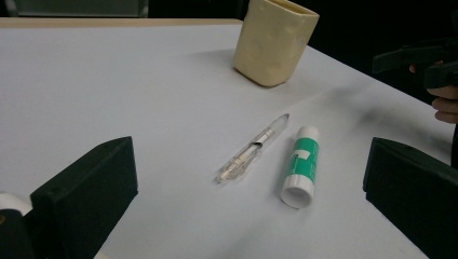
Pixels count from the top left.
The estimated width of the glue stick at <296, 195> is 2.4 cm.
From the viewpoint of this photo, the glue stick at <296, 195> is 19.0 cm away.
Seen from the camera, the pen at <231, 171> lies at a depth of 20.3 cm.
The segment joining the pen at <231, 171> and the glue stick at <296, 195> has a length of 5.7 cm.
